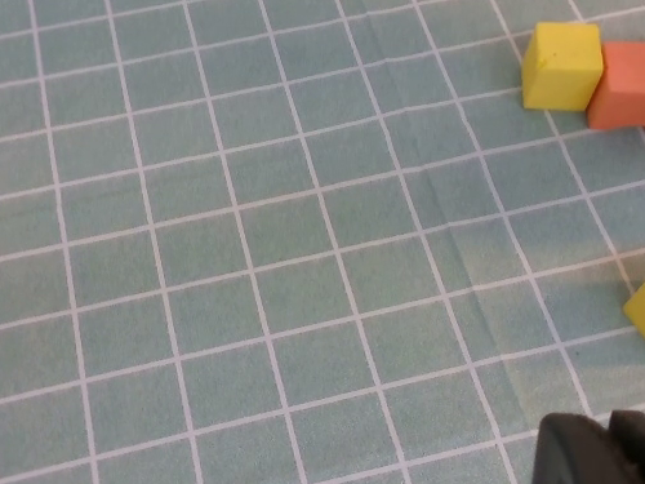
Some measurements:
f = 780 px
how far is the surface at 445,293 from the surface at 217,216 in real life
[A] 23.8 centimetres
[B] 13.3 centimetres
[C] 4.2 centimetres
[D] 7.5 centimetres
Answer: [B]
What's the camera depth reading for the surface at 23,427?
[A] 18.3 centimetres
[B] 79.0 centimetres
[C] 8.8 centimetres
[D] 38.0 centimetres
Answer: [D]
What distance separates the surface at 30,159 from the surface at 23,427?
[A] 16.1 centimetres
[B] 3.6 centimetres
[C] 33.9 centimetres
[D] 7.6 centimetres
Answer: [A]
